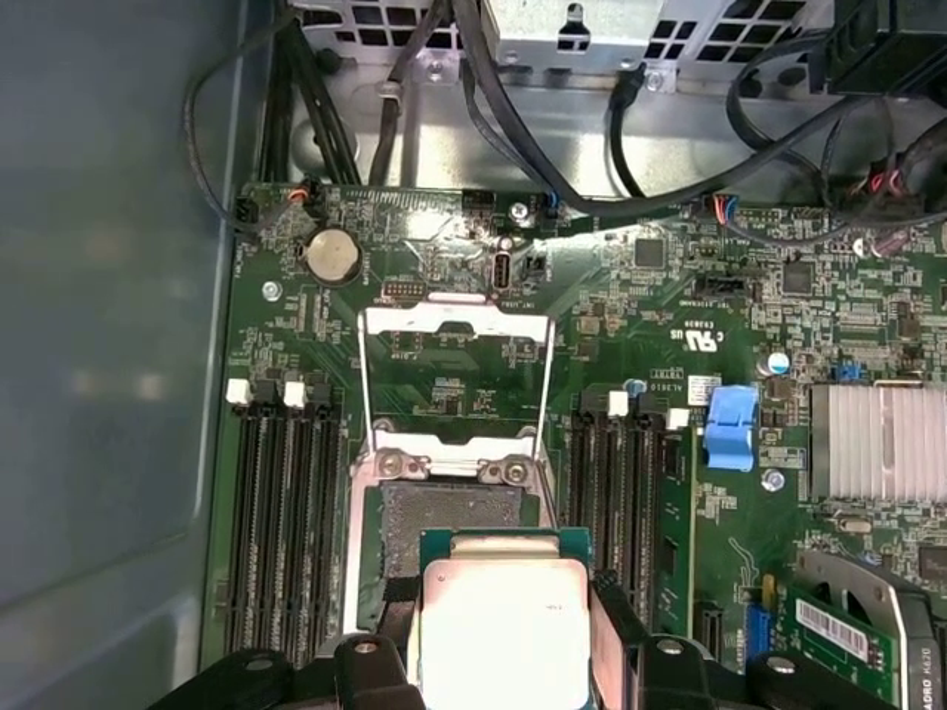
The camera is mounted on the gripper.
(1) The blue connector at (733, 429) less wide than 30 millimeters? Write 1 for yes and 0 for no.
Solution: 1
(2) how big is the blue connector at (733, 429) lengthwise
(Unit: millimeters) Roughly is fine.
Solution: 31 millimeters
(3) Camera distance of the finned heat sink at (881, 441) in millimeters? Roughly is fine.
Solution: 209 millimeters
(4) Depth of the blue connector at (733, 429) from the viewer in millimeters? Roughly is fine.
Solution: 218 millimeters
